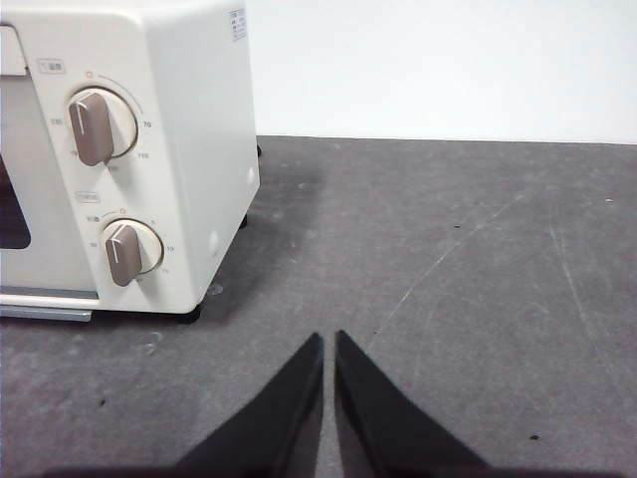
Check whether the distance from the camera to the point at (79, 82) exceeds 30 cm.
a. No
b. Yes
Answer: a. No
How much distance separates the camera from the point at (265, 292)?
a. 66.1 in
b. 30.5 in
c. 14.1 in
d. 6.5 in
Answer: c. 14.1 in
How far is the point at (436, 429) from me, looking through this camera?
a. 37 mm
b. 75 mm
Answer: b. 75 mm
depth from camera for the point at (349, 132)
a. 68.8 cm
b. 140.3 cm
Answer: a. 68.8 cm
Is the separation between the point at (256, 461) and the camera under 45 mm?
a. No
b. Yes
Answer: a. No
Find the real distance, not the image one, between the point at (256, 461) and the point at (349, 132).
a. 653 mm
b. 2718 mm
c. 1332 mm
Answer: a. 653 mm
